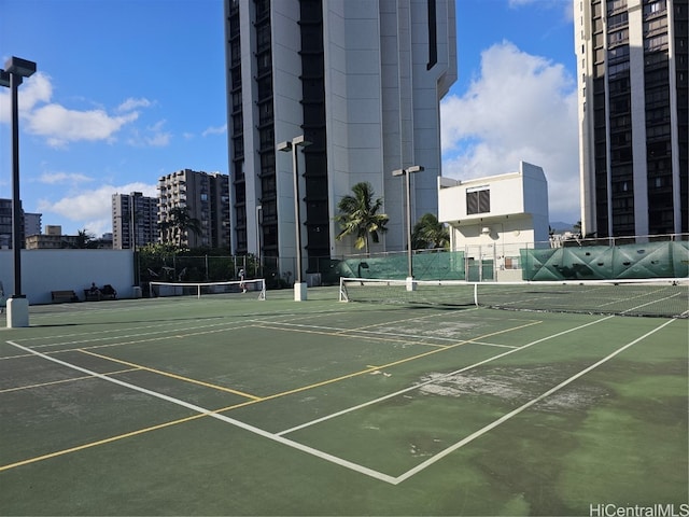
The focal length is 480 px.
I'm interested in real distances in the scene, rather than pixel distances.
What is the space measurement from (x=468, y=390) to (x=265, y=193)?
184 feet

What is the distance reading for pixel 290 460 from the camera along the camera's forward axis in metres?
4.76

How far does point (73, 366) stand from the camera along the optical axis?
9.88 metres

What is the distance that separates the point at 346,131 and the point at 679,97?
5002 cm

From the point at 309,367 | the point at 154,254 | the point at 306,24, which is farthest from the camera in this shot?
the point at 306,24

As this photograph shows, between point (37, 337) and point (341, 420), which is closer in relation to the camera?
point (341, 420)

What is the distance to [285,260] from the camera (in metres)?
56.1

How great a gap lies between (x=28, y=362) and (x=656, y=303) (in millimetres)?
22474

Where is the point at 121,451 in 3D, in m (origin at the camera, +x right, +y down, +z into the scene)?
(-2.37, 2.05, 5.11)

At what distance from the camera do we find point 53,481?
4391 mm

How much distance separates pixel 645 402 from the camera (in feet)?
21.0

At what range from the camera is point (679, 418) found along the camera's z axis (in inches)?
226

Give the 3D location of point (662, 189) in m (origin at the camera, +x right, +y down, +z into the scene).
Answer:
(47.19, -10.30, 71.44)

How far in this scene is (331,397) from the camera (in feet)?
22.9

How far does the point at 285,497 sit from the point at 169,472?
1.29 metres

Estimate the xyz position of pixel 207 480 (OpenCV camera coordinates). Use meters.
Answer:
(-1.24, 2.00, 4.34)

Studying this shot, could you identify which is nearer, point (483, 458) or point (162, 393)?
point (483, 458)

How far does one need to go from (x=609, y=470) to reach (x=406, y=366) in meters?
4.77

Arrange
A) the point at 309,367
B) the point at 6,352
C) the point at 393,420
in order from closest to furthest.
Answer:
the point at 393,420, the point at 309,367, the point at 6,352

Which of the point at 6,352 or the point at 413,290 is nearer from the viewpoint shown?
the point at 6,352

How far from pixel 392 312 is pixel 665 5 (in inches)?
3135

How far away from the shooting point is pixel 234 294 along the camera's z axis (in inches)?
1473

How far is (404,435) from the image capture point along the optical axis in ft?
17.6
